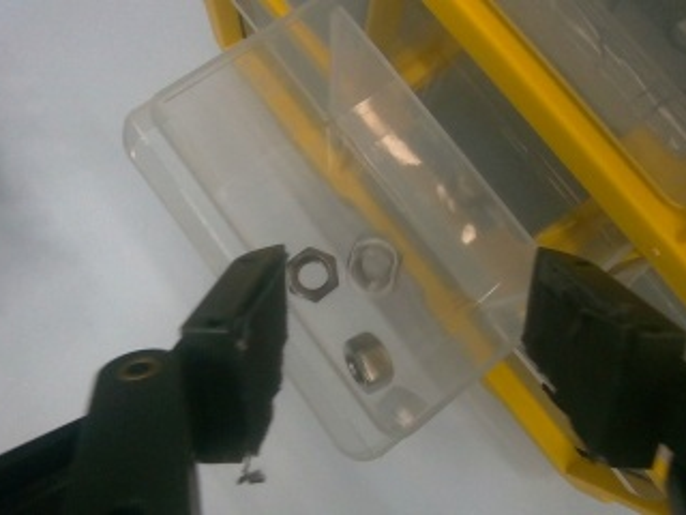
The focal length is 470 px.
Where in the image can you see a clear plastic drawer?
(337, 226)

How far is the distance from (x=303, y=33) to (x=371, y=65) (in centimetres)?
2.4

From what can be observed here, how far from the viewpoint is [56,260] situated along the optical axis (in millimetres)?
318

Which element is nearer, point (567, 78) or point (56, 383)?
point (567, 78)

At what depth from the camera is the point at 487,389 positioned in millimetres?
318

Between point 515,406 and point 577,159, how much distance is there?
0.699 ft

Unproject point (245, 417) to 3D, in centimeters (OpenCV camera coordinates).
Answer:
(-1.5, 2.5, 7.4)

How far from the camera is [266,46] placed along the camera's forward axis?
145 mm

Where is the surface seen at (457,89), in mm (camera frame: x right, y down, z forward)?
(60, -88, 239)

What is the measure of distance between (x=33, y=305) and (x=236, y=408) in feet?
0.987

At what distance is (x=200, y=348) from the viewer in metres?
0.071

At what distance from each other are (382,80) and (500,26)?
3.8 cm

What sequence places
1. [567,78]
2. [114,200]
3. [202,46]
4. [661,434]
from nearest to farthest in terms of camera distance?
[661,434]
[567,78]
[114,200]
[202,46]

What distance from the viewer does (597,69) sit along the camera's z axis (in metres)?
0.115

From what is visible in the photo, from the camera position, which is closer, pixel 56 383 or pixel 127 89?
pixel 56 383

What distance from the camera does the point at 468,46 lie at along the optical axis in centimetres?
13.4

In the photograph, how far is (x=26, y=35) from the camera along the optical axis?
34.9 centimetres

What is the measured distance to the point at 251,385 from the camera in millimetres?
76
